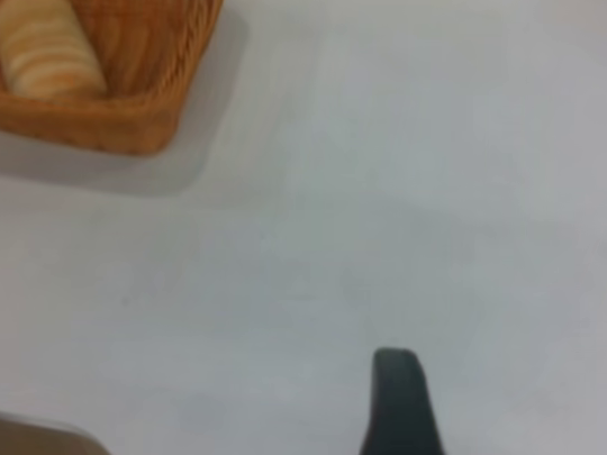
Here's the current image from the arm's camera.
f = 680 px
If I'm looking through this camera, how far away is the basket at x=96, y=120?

Somewhere near 0.457 meters.

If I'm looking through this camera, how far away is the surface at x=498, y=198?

Somewhere near 0.524 meters.

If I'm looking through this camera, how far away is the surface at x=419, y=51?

Somewhere near 0.598 meters.

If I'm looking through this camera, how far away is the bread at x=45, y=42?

Somewhere near 0.508 meters.

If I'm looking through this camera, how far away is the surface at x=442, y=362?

Somewhere near 0.455 meters.

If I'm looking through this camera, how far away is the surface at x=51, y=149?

Somewhere near 0.524 meters.

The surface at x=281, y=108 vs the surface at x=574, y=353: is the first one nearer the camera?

no

